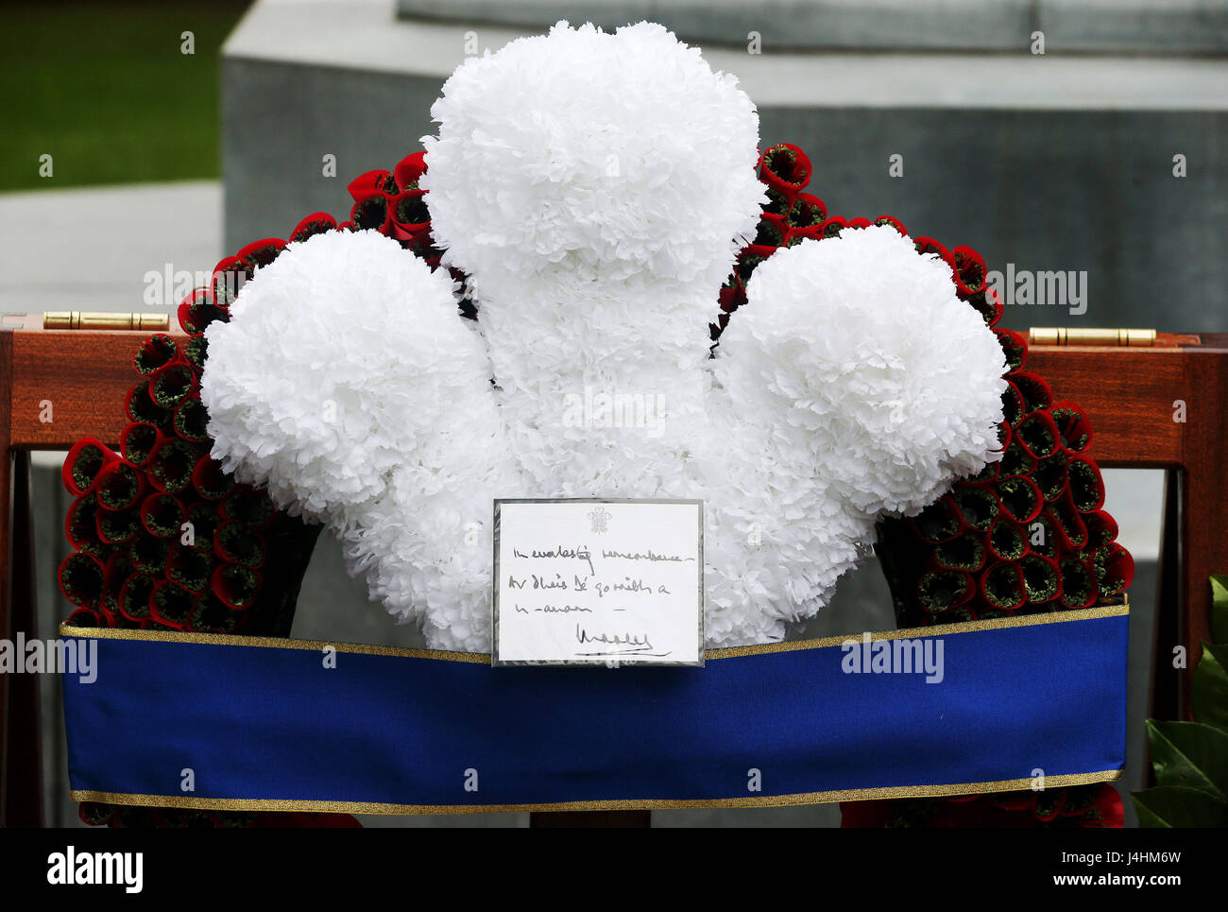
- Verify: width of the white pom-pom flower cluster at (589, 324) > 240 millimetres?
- Yep.
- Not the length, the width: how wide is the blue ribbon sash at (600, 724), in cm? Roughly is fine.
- Best guess: 8 centimetres.
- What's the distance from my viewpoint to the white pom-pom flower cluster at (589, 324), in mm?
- I'd estimate 1001 millimetres.
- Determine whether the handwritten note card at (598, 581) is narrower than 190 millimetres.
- Yep.
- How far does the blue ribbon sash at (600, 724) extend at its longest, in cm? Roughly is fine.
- Approximately 60 centimetres.
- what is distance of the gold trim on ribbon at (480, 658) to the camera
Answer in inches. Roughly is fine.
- The camera is 41 inches from the gold trim on ribbon at (480, 658).
